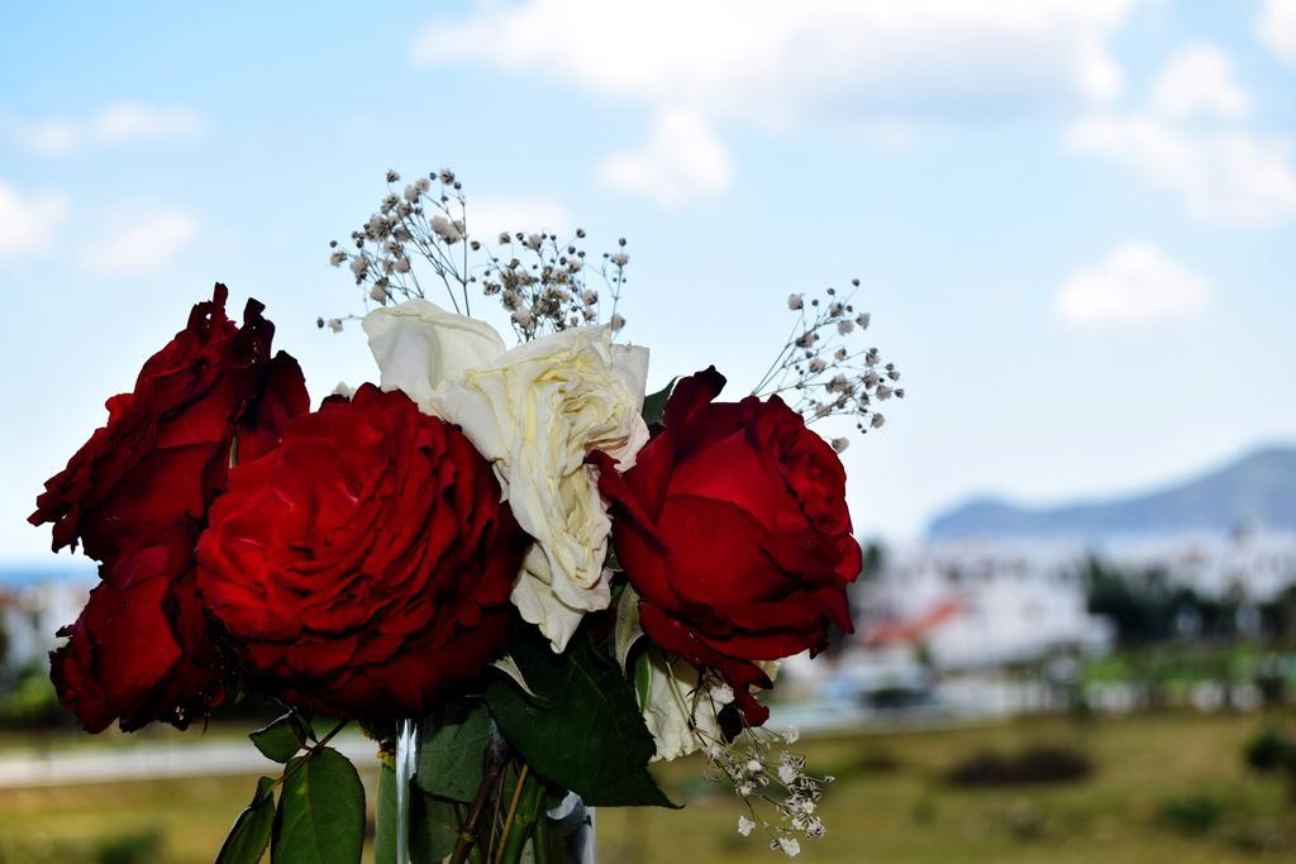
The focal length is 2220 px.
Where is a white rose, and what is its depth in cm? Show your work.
Location: (530, 435)
Opposite edges: (424, 301), (608, 601)
Span in the image = √((608 − 424)² + (601 − 301)²) = 352 px
Physical span ≈ 8.9 cm
Depth = focal length × physical span / span in the image = 2220 × 8.9 / 352 = 56.1 cm
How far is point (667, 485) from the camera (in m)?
0.564
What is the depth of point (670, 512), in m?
0.559
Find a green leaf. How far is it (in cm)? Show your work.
Location: (577, 721)
Opposite edges: (510, 638), (658, 806)
Span in the image = √((658 − 510)² + (806 − 638)²) = 224 px
Physical span ≈ 5.8 cm
Depth = focal length × physical span / span in the image = 2220 × 5.8 / 224 = 57.5 cm
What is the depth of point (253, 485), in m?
0.532
